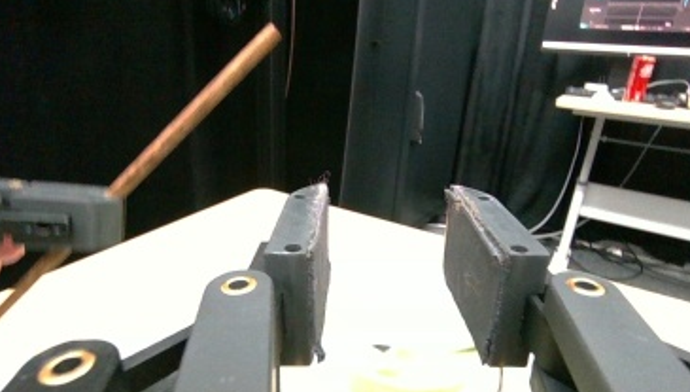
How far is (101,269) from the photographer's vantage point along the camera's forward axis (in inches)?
18.98

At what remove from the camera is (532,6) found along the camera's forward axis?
72.45 inches

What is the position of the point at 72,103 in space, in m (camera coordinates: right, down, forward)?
(-0.680, -0.231, 1.040)

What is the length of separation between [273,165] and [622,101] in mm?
1239

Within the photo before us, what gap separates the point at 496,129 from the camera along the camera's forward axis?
6.817 ft

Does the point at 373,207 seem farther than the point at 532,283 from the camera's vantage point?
Yes

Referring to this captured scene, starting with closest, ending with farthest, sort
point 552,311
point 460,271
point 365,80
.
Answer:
point 552,311
point 460,271
point 365,80

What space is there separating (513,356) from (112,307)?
17.42 inches

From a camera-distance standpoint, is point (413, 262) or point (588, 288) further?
point (413, 262)

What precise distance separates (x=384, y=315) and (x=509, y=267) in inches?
12.54

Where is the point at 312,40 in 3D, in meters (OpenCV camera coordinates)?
(-0.112, -0.545, 1.460)

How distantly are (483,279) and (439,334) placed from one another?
29.8 centimetres

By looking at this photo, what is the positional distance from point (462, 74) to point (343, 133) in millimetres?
756

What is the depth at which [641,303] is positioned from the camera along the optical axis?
45.2cm

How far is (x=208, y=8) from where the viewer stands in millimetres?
1296

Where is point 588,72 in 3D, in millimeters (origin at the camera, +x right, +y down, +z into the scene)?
(1071, -538, 1780)

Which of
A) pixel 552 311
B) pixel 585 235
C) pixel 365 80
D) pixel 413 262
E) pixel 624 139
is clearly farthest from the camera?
pixel 585 235

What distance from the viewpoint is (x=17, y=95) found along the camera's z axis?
94.6cm

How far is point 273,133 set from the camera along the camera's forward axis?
1.559 metres

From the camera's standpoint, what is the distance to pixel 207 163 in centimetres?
142.7

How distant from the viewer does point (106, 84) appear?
3.595 ft

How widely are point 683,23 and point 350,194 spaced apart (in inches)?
51.96

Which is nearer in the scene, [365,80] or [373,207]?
[365,80]
